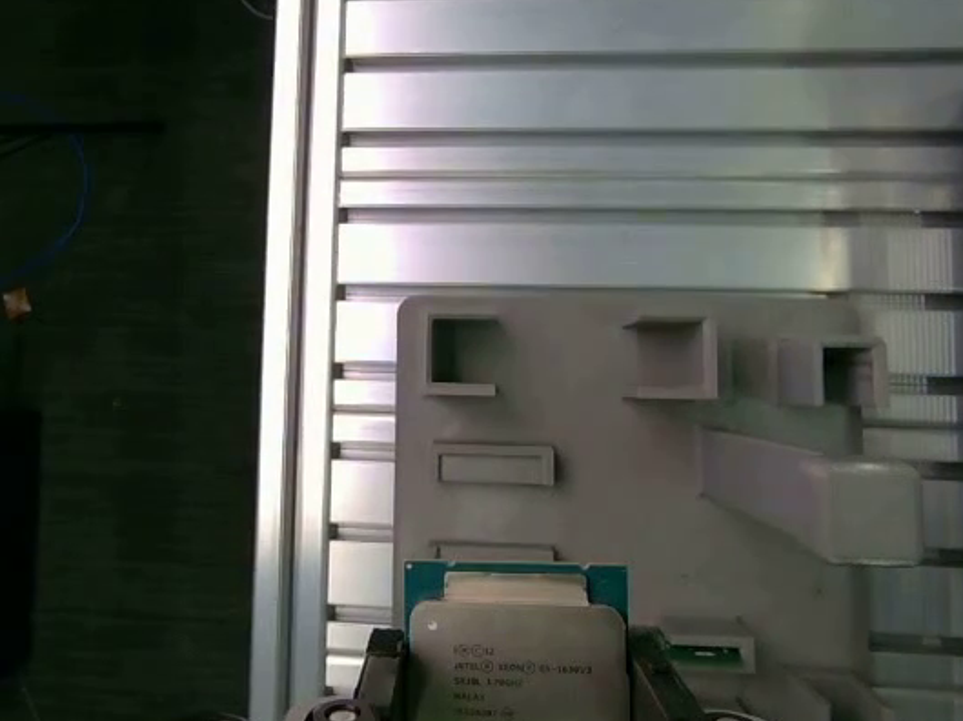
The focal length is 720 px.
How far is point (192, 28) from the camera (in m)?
1.27
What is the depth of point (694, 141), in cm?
35.6
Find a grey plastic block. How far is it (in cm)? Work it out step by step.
Pixel: (854, 510)
Opposite edges: (801, 544), (817, 454)
Size in the image = sqrt((817 - 801)**2 + (544 - 454)**2) = 91 px
Actual size ~ 2.7 cm
Distance from the camera = focal length * actual size / size in the image = 720 * 2.7 / 91 = 21.4 cm
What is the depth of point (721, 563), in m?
0.33
